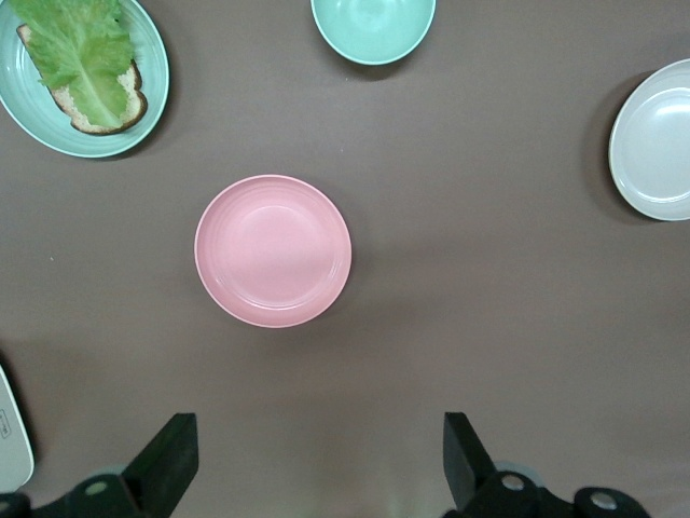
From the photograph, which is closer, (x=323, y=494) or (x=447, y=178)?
(x=447, y=178)

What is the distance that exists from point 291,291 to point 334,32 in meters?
0.321

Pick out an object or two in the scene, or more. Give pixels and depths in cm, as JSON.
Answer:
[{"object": "pink plate", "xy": [272, 249], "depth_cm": 55.2}]

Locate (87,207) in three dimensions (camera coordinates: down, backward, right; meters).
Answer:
(-0.072, -0.532, -0.335)

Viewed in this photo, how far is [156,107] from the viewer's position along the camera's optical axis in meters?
0.497

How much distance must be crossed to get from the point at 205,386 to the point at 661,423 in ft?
2.261

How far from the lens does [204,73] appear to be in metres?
0.503

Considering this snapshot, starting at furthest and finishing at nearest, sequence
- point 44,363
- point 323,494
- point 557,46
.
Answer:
point 323,494 → point 44,363 → point 557,46

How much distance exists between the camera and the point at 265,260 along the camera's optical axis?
55.5 centimetres

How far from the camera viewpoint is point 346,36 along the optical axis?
1.577ft

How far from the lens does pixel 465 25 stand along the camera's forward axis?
1.642ft

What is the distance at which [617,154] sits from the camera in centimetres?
52.6

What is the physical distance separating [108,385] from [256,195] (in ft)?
1.137

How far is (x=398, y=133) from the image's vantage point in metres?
0.526

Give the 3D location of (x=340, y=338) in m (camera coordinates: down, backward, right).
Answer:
(0.104, -0.586, -0.012)

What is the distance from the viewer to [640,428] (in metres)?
0.637

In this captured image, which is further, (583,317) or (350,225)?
(583,317)

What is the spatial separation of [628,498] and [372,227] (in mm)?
470
